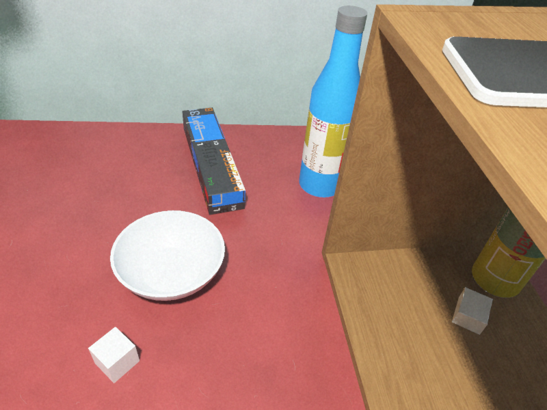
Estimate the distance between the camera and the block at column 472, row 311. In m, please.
0.445

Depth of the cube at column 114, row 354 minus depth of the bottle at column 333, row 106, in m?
-0.109

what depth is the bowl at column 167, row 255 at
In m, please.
0.503

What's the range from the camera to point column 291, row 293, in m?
0.482

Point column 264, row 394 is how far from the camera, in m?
0.403

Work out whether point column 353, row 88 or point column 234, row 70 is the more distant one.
point column 234, row 70

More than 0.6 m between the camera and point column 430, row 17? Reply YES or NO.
NO

